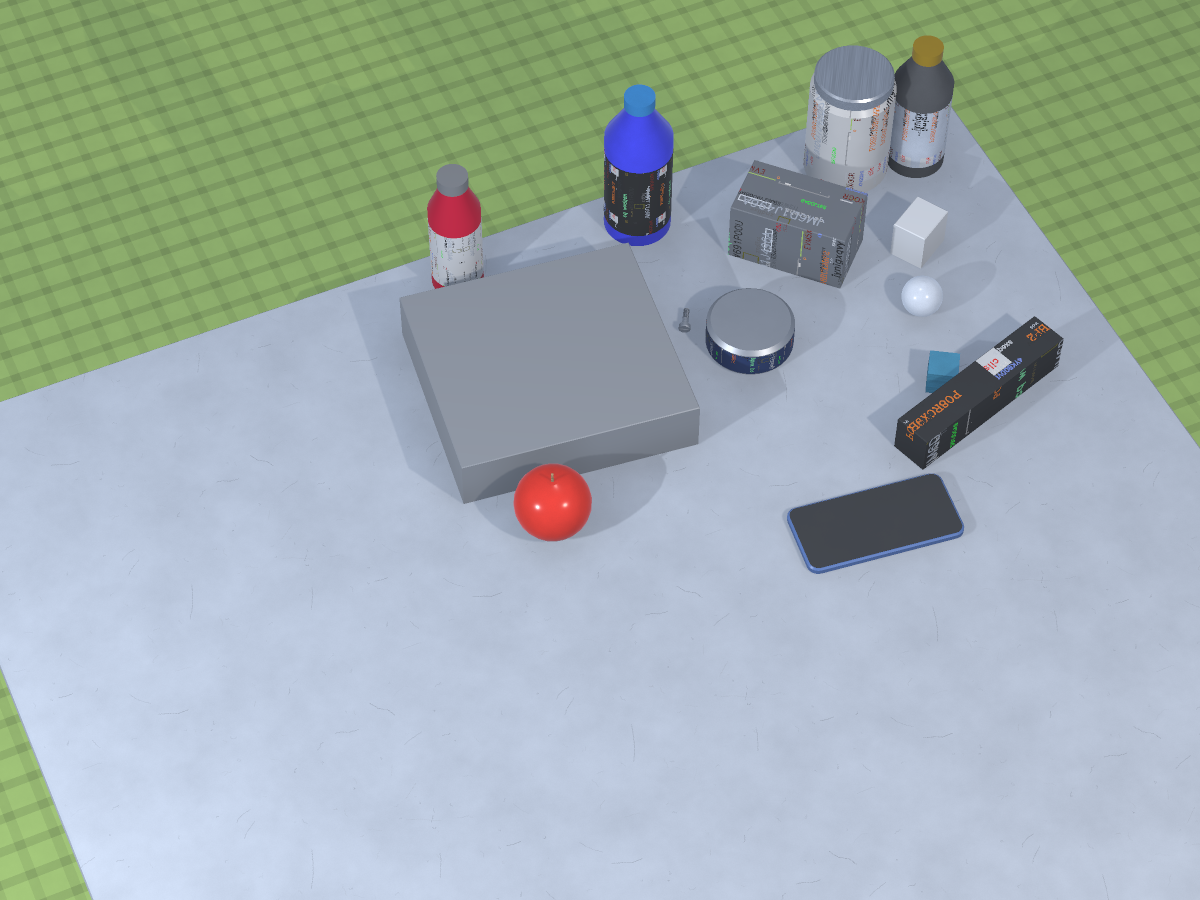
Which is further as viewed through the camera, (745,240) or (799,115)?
(799,115)

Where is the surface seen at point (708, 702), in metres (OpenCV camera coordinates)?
(0.095, 0.222, 2.573)

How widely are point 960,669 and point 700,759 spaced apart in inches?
9.86

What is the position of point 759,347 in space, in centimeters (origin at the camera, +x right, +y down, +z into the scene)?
(15.1, -9.7, 277.0)

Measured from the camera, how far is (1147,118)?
3.920m

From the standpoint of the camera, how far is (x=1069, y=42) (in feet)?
13.142

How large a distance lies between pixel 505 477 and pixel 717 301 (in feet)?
0.935

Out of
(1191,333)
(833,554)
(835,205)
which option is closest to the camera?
(833,554)

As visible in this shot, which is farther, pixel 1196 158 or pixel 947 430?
pixel 1196 158

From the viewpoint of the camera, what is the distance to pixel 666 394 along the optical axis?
106.64 inches

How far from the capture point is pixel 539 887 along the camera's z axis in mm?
2462

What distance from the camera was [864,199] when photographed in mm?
2837

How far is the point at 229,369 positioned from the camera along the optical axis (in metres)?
2.797

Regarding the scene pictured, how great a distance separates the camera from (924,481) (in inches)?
106.66

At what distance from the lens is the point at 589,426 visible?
2686 mm

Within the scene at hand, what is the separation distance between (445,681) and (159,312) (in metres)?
1.261

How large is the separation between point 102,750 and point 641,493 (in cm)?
54.6

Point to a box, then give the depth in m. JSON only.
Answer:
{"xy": [797, 224], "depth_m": 2.817}

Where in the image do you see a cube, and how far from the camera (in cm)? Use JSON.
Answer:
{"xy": [941, 369], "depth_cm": 276.3}
